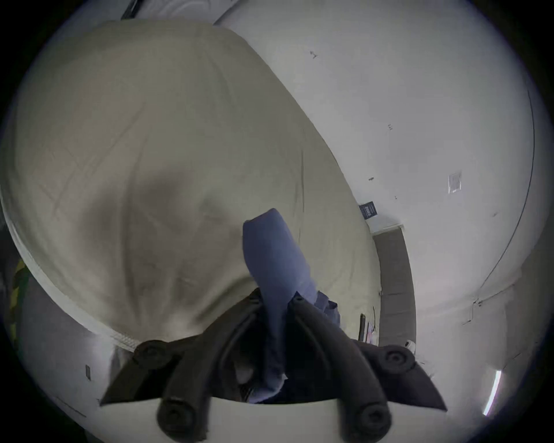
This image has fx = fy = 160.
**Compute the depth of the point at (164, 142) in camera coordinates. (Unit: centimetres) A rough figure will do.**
18cm

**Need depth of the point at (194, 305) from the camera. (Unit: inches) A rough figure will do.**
7in

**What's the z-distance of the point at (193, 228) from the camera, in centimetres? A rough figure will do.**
20cm

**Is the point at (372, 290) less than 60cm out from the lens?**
no

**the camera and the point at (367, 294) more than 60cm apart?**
yes

